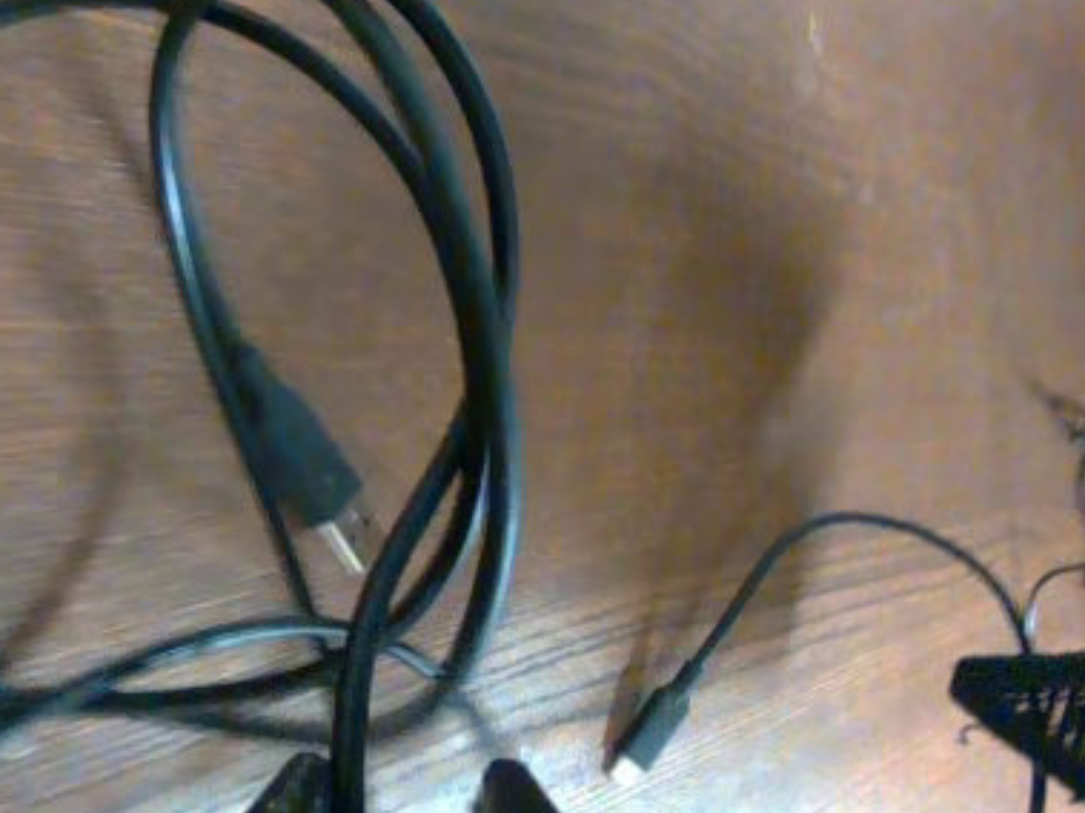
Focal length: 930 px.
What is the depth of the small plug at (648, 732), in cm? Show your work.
Physical size ≈ 3.4 cm
Edge pixels: (614, 781), (679, 690)
Size in pixels = √((679 - 614)² + (781 - 690)²) = 112 px
Depth = focal length × physical size / size in pixels = 930 × 3.4 / 112 = 28.2 cm
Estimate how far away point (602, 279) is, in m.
0.26
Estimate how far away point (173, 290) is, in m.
0.17
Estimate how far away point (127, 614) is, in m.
0.17
